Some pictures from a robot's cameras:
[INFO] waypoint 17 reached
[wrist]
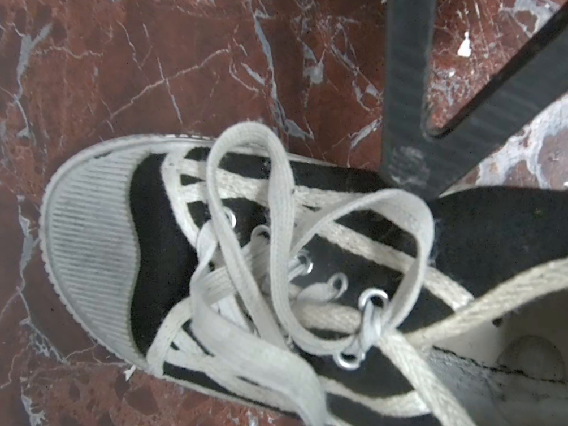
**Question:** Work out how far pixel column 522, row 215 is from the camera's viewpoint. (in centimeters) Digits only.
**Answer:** 9.1

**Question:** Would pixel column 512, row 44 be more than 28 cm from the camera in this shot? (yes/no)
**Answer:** no

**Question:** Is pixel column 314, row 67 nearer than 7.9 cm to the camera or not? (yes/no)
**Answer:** no

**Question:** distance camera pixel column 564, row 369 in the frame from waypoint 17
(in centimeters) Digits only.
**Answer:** 12.4

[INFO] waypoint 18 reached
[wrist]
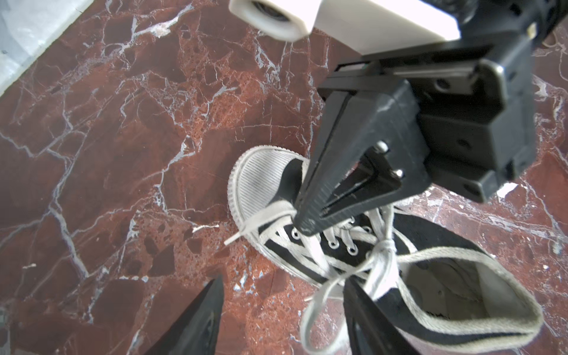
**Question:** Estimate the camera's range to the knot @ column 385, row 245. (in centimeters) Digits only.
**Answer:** 13.6

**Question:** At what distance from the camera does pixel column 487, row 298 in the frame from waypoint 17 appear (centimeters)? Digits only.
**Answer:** 8.9

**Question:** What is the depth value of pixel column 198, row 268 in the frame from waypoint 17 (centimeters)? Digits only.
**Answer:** 12.7

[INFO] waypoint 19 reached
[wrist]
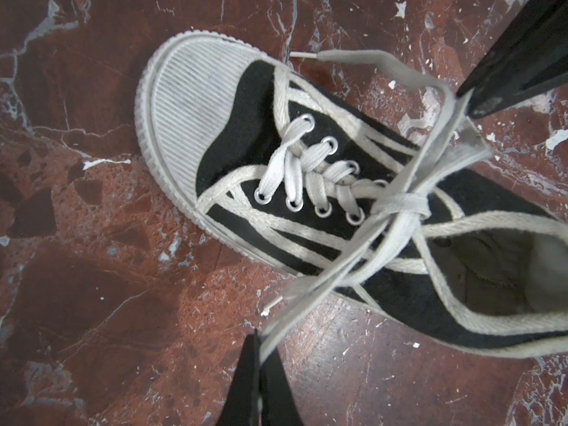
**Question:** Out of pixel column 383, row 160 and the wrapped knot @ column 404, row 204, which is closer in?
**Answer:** wrapped knot @ column 404, row 204

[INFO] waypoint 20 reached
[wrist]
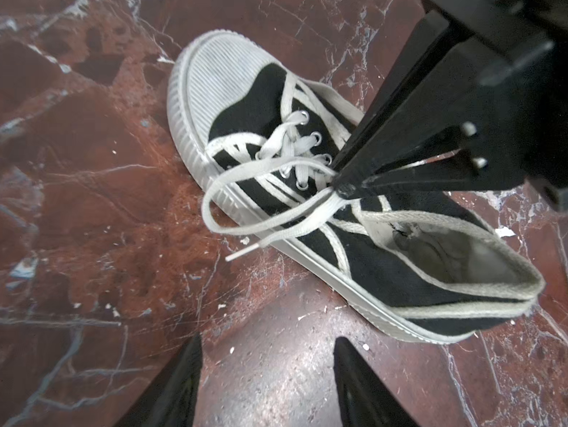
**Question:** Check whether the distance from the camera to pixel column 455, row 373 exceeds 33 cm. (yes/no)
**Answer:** no

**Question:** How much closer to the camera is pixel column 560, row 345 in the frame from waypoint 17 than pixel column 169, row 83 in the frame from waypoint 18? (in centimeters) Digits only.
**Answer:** 11.7

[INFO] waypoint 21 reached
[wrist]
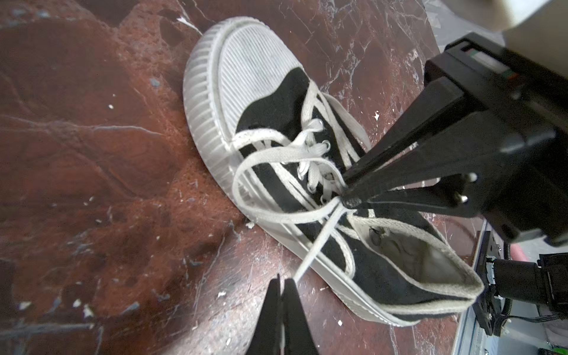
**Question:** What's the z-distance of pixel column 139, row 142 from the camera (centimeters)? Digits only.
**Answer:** 11.1

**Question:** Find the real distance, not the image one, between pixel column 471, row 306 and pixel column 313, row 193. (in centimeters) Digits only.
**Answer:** 40.1

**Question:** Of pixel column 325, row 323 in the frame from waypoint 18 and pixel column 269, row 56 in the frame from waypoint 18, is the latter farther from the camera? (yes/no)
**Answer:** yes

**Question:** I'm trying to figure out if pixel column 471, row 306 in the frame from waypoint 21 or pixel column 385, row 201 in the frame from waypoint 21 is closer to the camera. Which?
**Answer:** pixel column 385, row 201 in the frame from waypoint 21

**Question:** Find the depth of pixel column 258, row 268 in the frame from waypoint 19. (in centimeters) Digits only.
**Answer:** 15.7

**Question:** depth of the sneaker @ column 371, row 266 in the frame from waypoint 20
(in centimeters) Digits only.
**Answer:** 13.5

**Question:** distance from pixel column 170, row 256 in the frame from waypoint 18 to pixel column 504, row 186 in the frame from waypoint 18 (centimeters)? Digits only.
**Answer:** 36.7

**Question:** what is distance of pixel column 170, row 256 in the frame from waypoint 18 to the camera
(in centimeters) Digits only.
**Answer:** 19.8

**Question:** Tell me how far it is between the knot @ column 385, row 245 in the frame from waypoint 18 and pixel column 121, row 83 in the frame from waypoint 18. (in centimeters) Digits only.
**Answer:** 32.0

